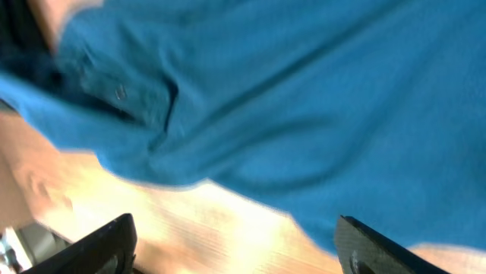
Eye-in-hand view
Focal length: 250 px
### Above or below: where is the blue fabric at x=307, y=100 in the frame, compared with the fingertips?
Above.

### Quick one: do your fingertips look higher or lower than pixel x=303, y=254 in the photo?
Higher.

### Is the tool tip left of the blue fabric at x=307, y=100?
Yes.

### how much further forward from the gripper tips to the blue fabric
15.2 centimeters.

